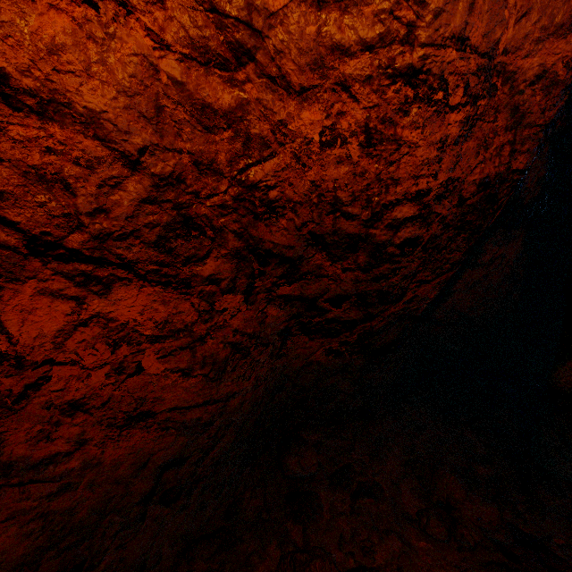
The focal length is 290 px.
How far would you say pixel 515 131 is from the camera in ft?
5.59

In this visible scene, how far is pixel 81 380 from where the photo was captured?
1.23m

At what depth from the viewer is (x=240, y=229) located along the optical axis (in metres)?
1.45

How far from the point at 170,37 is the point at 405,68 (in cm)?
101

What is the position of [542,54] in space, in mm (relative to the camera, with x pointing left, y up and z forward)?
(-1392, 1251, 1549)

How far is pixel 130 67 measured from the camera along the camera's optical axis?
1014 mm

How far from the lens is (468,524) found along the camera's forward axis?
63.0 inches

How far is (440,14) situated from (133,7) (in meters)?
1.25

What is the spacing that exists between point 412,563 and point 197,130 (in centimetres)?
233

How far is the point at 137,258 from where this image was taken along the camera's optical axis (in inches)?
49.2

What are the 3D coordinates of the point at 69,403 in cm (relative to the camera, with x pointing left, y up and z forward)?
(92, -50, 121)

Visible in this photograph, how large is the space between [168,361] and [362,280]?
1219mm

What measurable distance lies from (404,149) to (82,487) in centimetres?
220

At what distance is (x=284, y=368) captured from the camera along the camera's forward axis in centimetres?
205

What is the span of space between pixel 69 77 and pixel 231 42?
62cm

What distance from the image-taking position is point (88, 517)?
129 cm

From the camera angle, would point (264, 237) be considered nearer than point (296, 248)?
Yes

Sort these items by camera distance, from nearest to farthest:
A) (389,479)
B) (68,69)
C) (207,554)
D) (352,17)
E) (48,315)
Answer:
1. (68,69)
2. (48,315)
3. (352,17)
4. (207,554)
5. (389,479)

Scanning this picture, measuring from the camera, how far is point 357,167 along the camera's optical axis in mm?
1472

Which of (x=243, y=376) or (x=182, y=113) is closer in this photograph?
(x=182, y=113)

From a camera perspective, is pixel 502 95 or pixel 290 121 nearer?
pixel 290 121

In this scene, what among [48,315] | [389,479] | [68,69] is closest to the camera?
[68,69]

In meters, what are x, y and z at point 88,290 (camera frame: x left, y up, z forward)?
(0.82, -0.02, 1.18)
